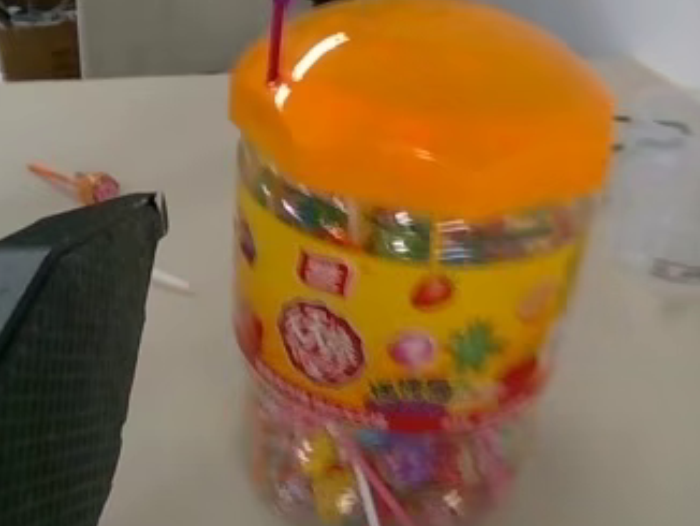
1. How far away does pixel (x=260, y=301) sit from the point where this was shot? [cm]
Roughly 30.3 cm
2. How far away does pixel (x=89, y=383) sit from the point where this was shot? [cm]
Roughly 8.1 cm
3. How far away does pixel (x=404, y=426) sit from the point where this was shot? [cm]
Roughly 30.4 cm
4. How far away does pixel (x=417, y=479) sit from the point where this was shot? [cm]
Roughly 32.5 cm
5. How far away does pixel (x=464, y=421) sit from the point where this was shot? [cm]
Roughly 30.8 cm
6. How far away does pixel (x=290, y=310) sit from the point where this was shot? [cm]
Roughly 29.1 cm
